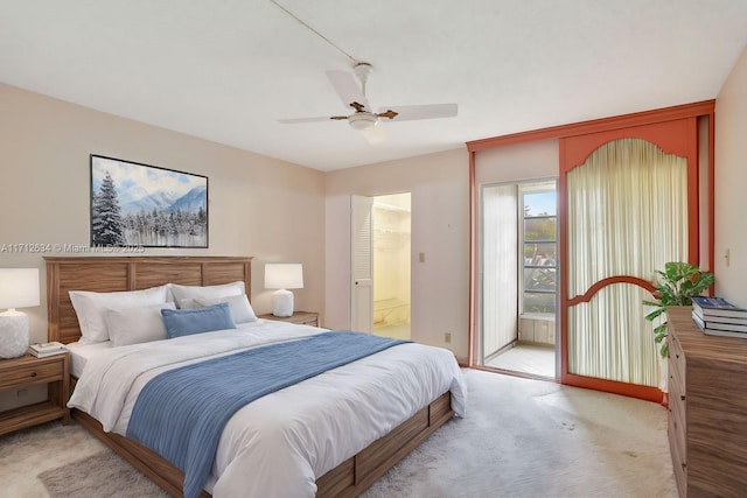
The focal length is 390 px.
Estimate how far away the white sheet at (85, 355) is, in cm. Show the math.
Opposite edges: (72, 375), (109, 340)
Physical span ≈ 37.4 cm
Apparent span = sqrt((109 - 72)^2 + (375 - 340)^2) = 51 px
Depth = focal length * physical span / apparent span = 390 * 37.4 / 51 = 286.0 cm
